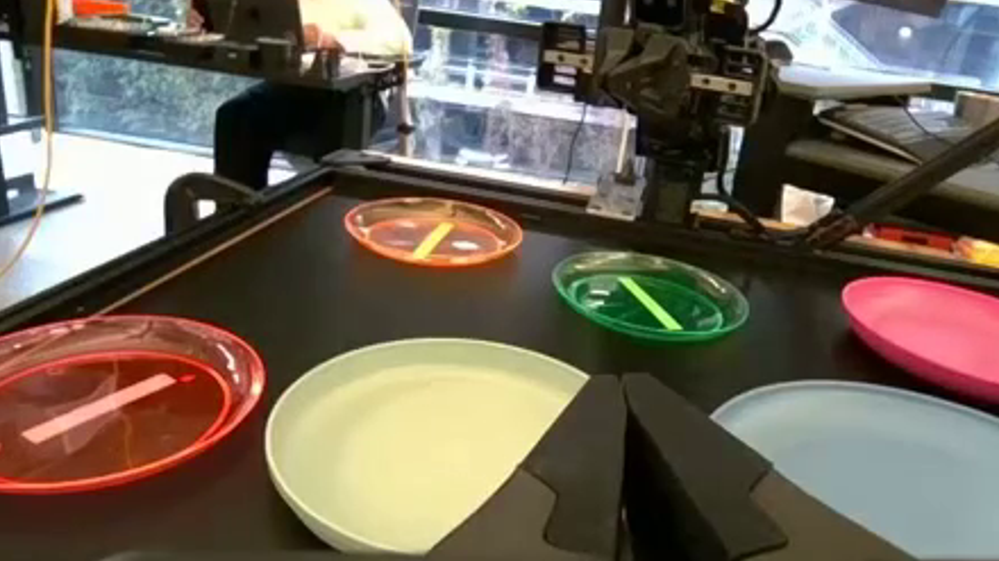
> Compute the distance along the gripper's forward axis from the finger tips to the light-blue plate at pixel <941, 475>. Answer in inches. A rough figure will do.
10
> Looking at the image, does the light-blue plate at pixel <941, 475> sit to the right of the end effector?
yes
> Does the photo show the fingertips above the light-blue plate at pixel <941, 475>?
yes
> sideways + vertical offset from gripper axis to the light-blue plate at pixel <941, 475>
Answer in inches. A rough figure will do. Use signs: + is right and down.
9, 8
